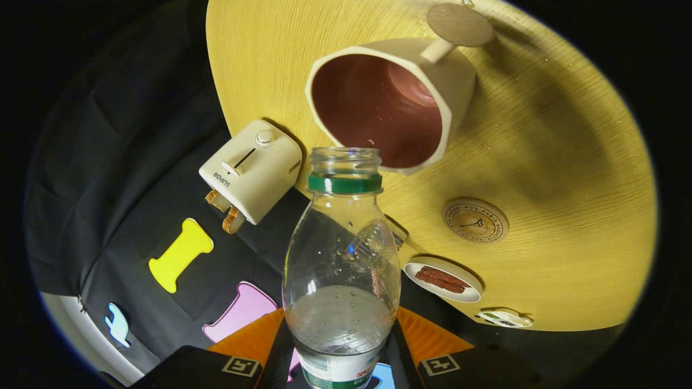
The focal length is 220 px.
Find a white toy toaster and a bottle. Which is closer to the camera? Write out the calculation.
White toy toaster: pixel (250, 172), depth ≈ 31.1 cm
Bottle: pixel (342, 264), depth ≈ 8.9 cm
Depths: 8.9 < 31.1
Answer: bottle
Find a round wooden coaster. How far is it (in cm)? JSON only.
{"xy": [475, 219], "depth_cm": 25.5}
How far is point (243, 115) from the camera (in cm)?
38.6
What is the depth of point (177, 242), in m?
0.613
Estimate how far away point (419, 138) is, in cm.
12.0
